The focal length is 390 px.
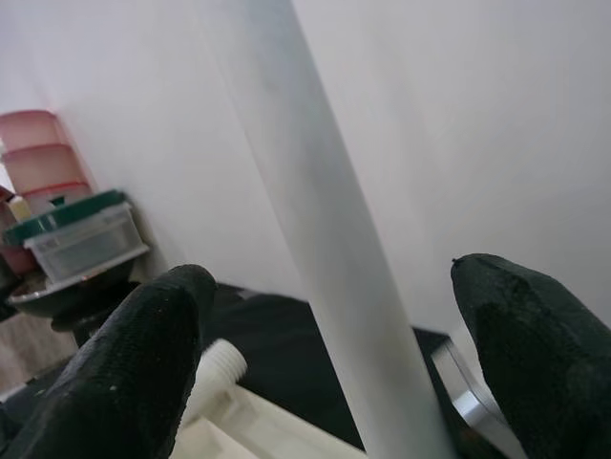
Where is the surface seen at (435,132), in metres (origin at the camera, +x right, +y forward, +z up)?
(0.141, 0.429, 0.109)

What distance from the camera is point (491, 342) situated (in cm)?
8.1

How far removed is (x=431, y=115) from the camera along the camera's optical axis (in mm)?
425

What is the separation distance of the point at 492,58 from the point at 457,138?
0.082 m

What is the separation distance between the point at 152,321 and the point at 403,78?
42.7 centimetres

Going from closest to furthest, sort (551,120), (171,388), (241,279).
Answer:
(171,388) < (551,120) < (241,279)

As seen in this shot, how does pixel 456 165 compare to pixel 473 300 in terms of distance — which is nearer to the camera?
pixel 473 300

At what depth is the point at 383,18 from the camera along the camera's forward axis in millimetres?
423

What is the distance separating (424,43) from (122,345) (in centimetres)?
42.8

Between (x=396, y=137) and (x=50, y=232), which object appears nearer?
(x=396, y=137)

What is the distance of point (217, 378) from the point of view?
448 mm

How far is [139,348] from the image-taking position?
67mm

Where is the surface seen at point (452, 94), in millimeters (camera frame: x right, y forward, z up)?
(150, 401, 142)

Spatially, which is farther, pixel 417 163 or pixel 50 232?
pixel 50 232

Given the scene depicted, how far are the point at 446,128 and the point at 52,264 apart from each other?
1.061 m

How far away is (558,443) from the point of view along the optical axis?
0.064m

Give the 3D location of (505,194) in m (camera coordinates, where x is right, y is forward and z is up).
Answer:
(0.205, 0.402, 0.038)

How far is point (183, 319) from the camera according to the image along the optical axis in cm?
8.1

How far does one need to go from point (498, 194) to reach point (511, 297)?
1.216 ft

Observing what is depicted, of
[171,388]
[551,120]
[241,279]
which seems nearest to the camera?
[171,388]

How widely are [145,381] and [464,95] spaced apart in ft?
1.351

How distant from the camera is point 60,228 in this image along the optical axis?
1.045m

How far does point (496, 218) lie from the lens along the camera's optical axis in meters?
0.417
